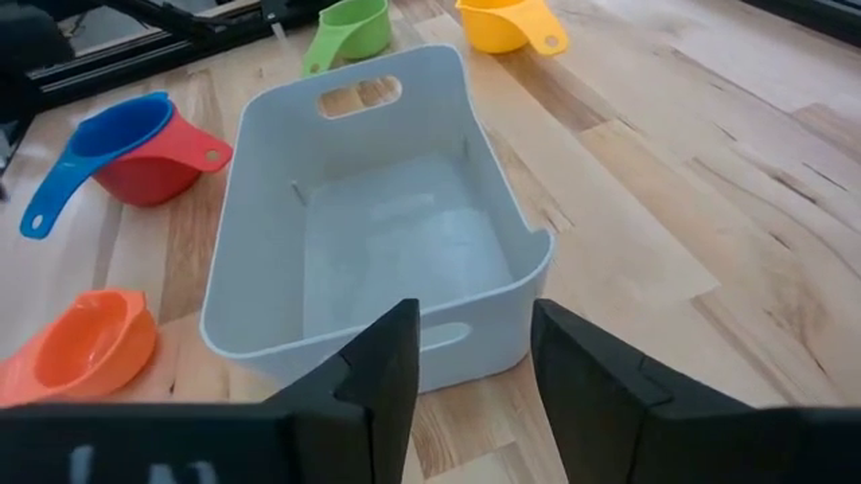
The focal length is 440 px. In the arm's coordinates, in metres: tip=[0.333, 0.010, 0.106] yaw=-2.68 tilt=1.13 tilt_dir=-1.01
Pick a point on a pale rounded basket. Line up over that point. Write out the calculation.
Pale rounded basket: at (363, 230)
Spot straight below the gripper: (520, 463)
Offset right in the picture ≈ -0.085 m
Offset up in the picture ≈ 0.150 m
Picture right, in the arm's axes = (cos(yaw), sin(yaw)) = (cos(-2.68), sin(-2.68)) = (-0.895, -0.445)
Picture up, in the arm's axes = (-sin(yaw), cos(yaw)) = (0.445, -0.895)
Move = offset right × picture right + offset up × picture up = -0.085 × (-0.895, -0.445) + 0.150 × (0.445, -0.895) = (0.143, -0.096) m
New position = tip + move = (0.333, 0.010) + (0.143, -0.096) = (0.476, -0.086) m
Distance to move = √(0.143² + (-0.096)²) = 0.172 m
Lined up to begin with (within 0.02 m)? 0.172 ≥ 0.02, so no
